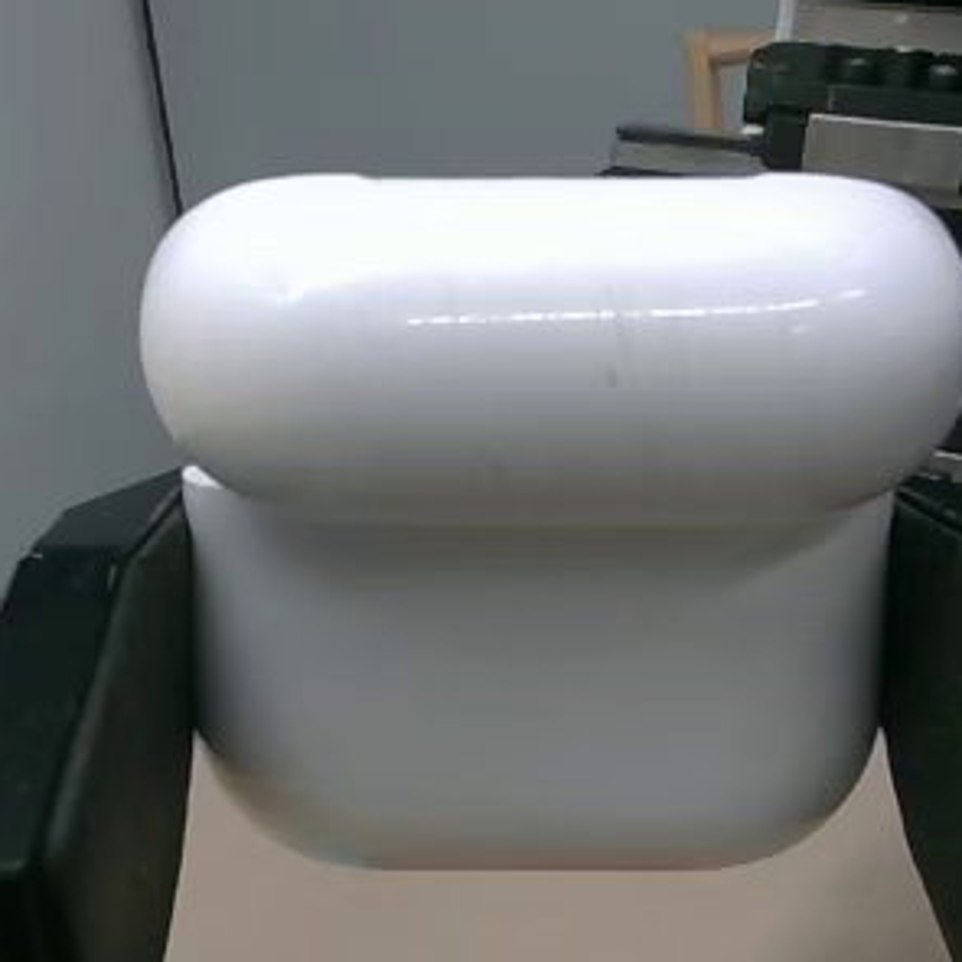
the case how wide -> 4.7 cm
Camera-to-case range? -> 8.4 cm
